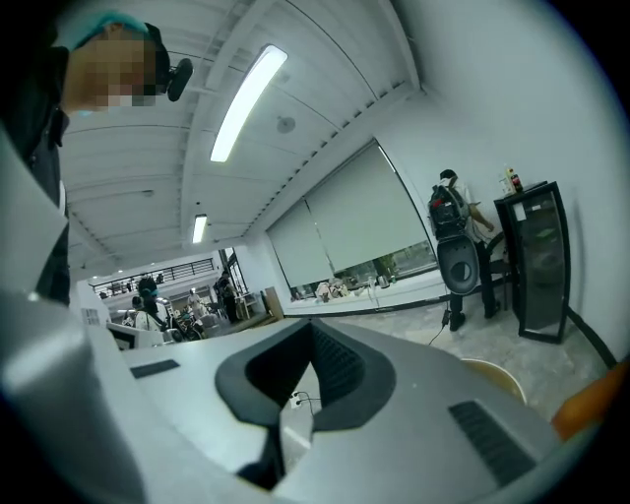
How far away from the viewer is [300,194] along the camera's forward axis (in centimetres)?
296.2

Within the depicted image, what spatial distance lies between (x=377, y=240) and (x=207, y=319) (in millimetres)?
5706

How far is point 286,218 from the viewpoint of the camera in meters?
3.498

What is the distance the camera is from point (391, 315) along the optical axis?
1.950 meters

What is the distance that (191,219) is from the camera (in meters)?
2.432

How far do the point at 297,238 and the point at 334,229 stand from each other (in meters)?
1.006

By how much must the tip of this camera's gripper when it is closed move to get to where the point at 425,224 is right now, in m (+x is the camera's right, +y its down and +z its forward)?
(1.445, -0.334, 1.543)

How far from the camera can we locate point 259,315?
4186 mm

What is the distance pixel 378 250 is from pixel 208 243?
4174mm

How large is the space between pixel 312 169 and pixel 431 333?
2829 millimetres

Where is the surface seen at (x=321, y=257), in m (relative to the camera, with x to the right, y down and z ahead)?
(0.151, 0.217, 3.023)

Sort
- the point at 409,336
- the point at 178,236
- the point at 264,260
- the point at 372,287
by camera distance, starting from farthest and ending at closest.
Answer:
the point at 264,260 > the point at 178,236 > the point at 372,287 > the point at 409,336

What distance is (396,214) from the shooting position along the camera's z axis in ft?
6.465

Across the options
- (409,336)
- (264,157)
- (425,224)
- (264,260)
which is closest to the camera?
(409,336)

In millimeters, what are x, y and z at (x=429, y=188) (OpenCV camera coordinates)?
(1426, -719, 1501)

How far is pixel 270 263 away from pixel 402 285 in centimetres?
319.2

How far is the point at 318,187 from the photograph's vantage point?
2.762 metres

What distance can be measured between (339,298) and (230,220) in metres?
3.014

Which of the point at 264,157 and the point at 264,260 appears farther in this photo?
the point at 264,260

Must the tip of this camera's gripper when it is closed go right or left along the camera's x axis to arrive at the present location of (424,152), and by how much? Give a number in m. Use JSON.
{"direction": "right", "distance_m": 1.387}

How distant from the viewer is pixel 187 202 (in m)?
1.817

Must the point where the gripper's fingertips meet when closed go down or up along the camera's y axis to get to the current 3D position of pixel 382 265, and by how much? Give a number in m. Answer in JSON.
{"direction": "down", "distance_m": 0.248}

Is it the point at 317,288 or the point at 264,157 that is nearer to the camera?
the point at 264,157

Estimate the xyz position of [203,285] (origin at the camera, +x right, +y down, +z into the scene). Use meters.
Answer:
(-4.357, 1.546, 4.993)

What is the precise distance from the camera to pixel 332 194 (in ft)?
8.549

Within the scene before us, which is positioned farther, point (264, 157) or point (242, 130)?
point (264, 157)

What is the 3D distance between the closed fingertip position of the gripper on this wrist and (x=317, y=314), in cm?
333.2
